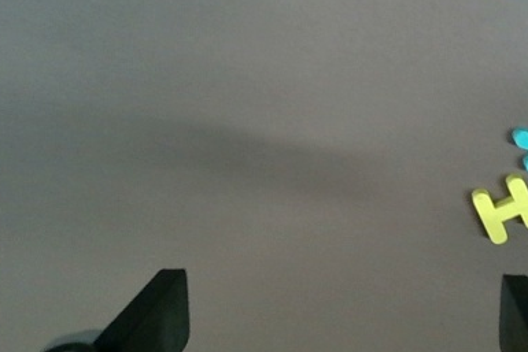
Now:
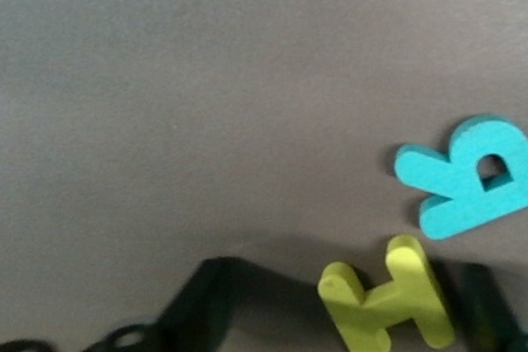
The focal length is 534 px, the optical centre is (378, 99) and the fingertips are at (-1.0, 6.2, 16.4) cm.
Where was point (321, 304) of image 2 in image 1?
[472, 209]
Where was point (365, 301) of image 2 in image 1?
[495, 207]
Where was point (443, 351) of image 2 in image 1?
out of view
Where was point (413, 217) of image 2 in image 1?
[521, 164]
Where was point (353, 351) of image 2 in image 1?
[489, 231]
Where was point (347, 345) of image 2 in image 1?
[486, 228]
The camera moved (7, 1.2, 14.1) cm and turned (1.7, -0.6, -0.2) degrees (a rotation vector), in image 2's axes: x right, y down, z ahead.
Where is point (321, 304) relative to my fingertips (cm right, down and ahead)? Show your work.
Match in image 1: (472, 209)
Lens distortion: small
Corrected for the turn = (472, 209) rotated by (-1.7, 0.6, 0.2) degrees = (478, 226)
Disparity in x = 478 - 321 = 157 px
Pixels from centre = 478 - 378 = 100 px
Depth = (focal length · move right - pixels from centre · move ahead) / disparity = (534 · 7 - 100 · 14.1) / 157 = (3738 - 1410) / 157 = 2328 / 157 = 14.8 cm
Right of the camera = (x - centre x) · depth / focal length = (321 - 378) · 14.8 / 534 = -1.6 cm
Down from the camera = (y - centre y) · depth / focal length = (304 - 99) · 14.8 / 534 = 5.7 cm
From the fingertips = (right, down, depth) - fingertips = (-1.6, 5.7, 14.8) - (-1.0, 6.2, 16.4) = (-0.6, -0.5, -1.6) cm
Between the fingers? yes
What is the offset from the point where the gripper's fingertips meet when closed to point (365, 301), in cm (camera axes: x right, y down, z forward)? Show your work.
Match in image 1: (495, 207)
Lens distortion: small
Corrected for the turn = (495, 207) rotated by (-1.7, 0.6, 0.2) degrees = (501, 224)
Disparity in x = 501 - 365 = 136 px
Pixels from centre = 501 - 378 = 123 px
Depth = (focal length · move right - pixels from centre · move ahead) / disparity = (534 · 7 - 123 · 14.1) / 136 = (3738 - 1734.3) / 136 = 2003.7 / 136 = 14.7 cm
Right of the camera = (x - centre x) · depth / focal length = (365 - 378) · 14.7 / 534 = -0.4 cm
Down from the camera = (y - centre y) · depth / focal length = (301 - 99) · 14.7 / 534 = 5.6 cm
From the fingertips = (right, down, depth) - fingertips = (-0.4, 5.6, 14.7) - (-1.0, 6.2, 16.4) = (0.6, -0.6, -1.7) cm
Between the fingers? yes
